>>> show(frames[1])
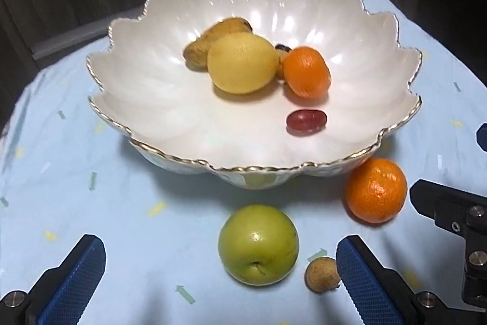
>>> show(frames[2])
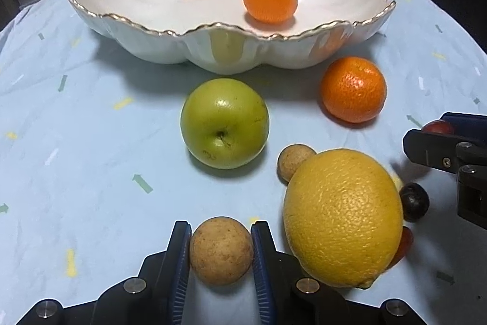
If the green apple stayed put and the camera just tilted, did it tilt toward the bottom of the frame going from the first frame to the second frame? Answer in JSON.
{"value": "yes"}
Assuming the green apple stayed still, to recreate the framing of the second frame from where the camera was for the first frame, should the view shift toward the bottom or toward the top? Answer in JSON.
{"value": "toward the bottom"}
